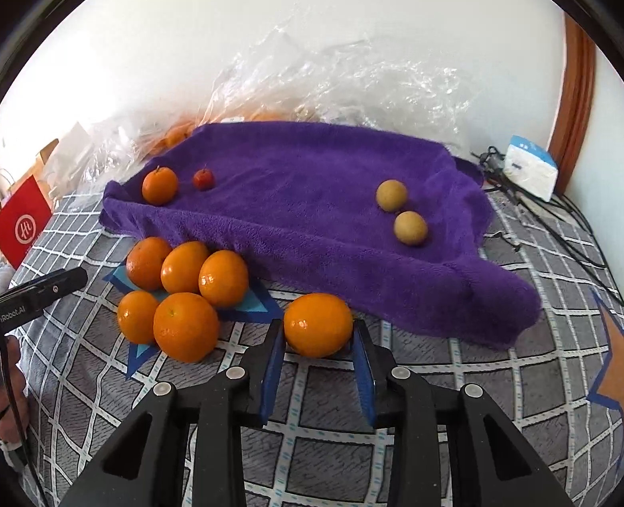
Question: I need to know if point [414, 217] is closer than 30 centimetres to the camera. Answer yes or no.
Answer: Yes.

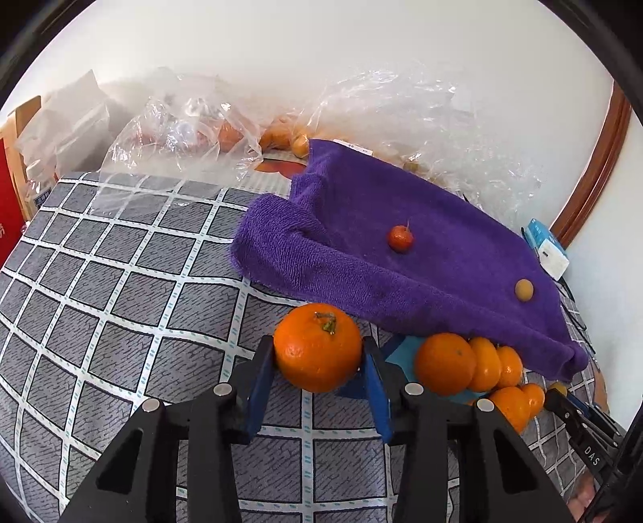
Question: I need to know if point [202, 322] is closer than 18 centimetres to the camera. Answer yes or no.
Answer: Yes.

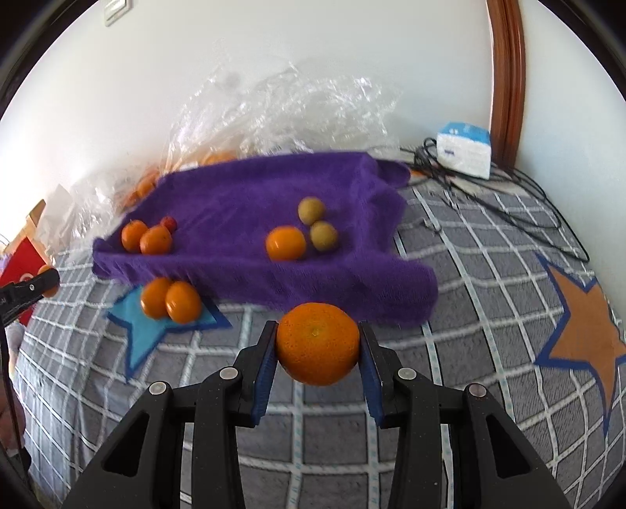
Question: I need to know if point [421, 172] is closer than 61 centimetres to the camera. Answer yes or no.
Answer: Yes.

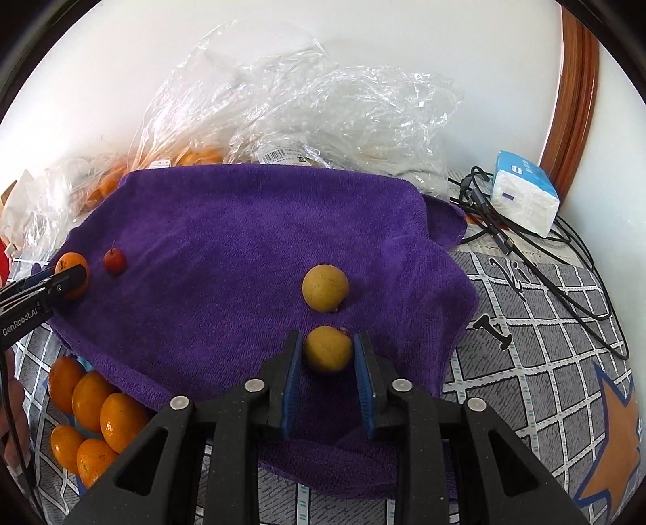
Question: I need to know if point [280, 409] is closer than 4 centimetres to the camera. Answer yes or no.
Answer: No.

